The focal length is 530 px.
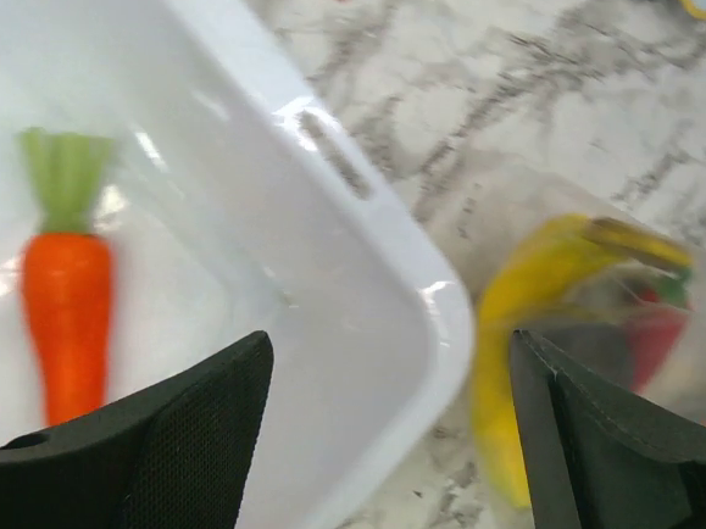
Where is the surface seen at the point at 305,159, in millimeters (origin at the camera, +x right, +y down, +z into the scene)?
(-16, -38, 196)

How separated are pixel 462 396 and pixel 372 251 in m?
0.221

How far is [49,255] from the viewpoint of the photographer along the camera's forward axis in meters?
0.267

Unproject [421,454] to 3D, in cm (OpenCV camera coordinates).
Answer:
(5.1, 13.9, 38.0)

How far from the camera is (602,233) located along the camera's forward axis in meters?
0.276

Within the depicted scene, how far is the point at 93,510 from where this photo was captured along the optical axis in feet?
0.226

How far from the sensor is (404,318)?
0.734 ft

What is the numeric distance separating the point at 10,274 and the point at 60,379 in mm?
63

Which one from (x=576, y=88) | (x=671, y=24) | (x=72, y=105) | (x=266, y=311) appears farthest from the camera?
(x=671, y=24)

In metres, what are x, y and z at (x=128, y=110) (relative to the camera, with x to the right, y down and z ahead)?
(-0.121, -0.084, 0.305)

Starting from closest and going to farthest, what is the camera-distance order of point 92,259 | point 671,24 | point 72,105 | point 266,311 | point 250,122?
point 250,122, point 92,259, point 72,105, point 266,311, point 671,24

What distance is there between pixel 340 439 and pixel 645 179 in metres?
0.365

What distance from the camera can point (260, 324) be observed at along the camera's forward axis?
33.8cm

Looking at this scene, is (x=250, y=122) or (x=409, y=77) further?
(x=409, y=77)

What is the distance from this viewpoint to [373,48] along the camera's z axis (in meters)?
0.353

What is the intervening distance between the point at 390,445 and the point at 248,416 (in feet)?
0.328

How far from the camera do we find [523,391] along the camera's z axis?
12.9cm

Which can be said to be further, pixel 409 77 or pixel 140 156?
pixel 409 77

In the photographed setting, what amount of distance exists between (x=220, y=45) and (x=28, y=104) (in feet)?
0.536

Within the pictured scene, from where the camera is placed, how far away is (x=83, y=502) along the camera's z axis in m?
0.067

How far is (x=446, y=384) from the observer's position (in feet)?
0.718

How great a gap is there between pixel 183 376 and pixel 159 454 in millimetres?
24

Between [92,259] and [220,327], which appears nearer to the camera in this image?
[92,259]
